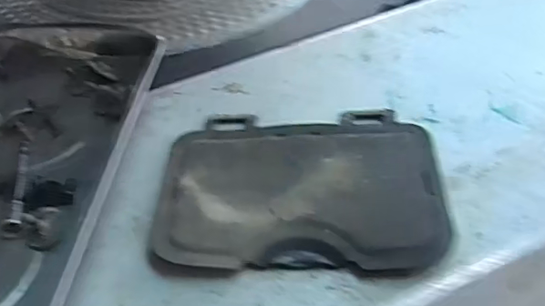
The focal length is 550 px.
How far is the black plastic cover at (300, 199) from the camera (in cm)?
29.7
